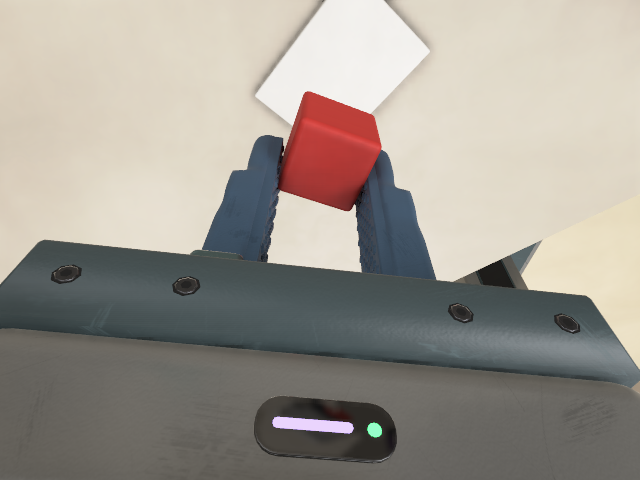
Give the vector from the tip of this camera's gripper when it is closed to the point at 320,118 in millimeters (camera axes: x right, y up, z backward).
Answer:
(0, 8, 35)

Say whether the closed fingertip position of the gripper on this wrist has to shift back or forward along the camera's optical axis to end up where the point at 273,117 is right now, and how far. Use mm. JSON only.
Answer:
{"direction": "forward", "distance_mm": 254}

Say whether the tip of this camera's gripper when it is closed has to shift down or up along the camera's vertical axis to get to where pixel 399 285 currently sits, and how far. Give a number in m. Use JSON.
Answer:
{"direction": "down", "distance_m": 0.039}

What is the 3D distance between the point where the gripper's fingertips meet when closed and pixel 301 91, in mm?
256

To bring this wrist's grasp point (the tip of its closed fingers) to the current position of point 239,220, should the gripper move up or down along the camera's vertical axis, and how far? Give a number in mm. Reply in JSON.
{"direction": "down", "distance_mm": 25}

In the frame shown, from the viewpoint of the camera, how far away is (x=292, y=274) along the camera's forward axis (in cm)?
7.7

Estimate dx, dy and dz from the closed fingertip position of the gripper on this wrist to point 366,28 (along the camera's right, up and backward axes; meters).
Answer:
(0.041, 0.157, -0.193)

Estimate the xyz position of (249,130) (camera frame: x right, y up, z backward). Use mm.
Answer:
(-75, 116, -424)

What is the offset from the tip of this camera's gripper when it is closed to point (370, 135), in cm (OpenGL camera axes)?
(1.6, 0.4, 3.1)

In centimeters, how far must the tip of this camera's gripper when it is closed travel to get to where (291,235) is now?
35.4

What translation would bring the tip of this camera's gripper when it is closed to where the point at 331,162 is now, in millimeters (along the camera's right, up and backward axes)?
(4, -5, 30)

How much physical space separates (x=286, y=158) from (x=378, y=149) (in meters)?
0.030

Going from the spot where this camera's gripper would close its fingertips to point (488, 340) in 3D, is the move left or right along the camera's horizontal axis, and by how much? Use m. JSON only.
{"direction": "right", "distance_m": 0.029}

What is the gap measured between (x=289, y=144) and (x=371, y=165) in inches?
1.15

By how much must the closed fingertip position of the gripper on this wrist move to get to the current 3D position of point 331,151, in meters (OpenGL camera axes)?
(0.004, -0.002, 0.033)

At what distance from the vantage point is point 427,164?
446 mm

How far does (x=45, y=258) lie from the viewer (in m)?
0.072

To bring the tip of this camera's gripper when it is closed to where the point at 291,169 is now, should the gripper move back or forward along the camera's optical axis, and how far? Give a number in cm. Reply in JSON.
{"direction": "back", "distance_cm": 2.8}

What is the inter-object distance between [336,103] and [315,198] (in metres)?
0.035

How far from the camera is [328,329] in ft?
0.222
